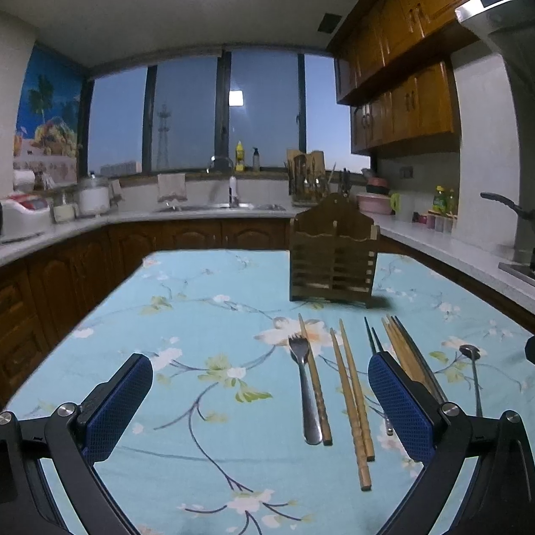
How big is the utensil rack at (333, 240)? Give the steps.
True size ≈ 14.4 cm
Edge pixels: (289, 244), (377, 251)
Size in pixels = √((377 − 289)² + (251 − 244)²) = 88 px
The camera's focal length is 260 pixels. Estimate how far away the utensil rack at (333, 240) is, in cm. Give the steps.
Distance = focal length × true size ÷ size in pixels = 260 × 14.4 ÷ 88 = 42.5 cm
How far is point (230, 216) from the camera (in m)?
1.40
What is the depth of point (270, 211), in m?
1.47
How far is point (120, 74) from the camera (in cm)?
161.8
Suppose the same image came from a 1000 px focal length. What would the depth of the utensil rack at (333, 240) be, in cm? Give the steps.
Distance = focal length × true size ÷ size in pixels = 1000 × 14.4 ÷ 88 = 163.6 cm
